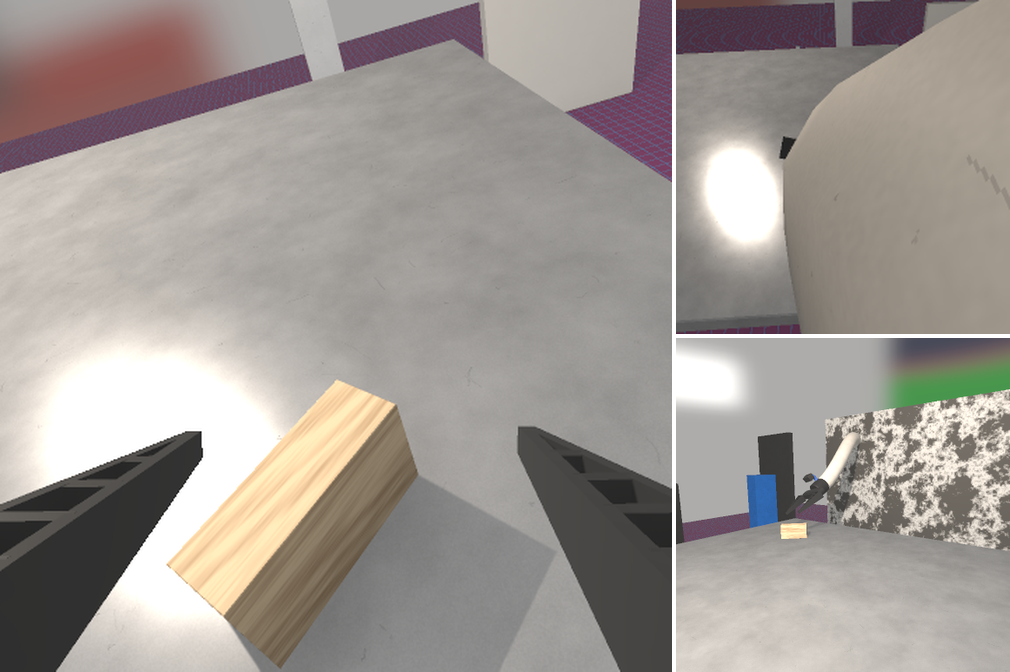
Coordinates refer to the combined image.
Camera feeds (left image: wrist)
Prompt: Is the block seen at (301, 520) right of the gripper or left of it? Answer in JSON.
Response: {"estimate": "left"}

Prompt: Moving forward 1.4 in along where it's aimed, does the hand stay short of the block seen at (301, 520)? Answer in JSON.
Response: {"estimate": false}

